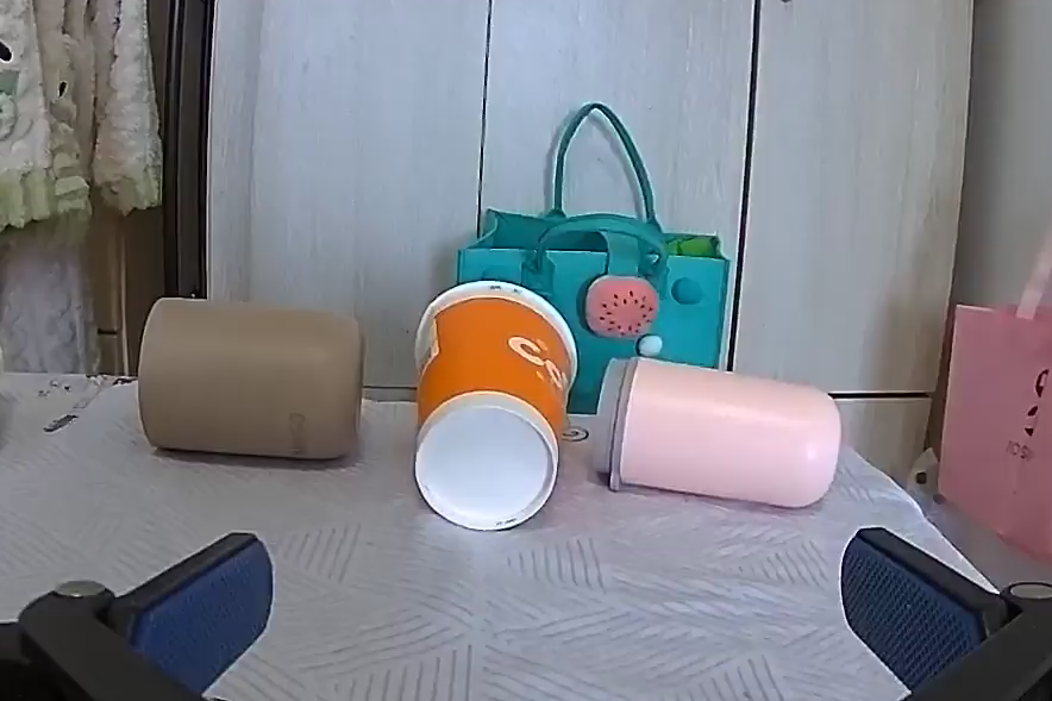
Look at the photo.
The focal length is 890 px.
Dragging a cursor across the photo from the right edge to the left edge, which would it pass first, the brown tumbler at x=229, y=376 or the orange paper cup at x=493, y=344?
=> the orange paper cup
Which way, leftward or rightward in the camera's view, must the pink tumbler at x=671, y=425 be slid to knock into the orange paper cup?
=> leftward
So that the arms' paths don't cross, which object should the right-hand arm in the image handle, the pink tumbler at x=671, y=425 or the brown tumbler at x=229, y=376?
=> the pink tumbler
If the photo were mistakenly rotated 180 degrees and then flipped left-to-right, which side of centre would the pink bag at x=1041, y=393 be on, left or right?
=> right
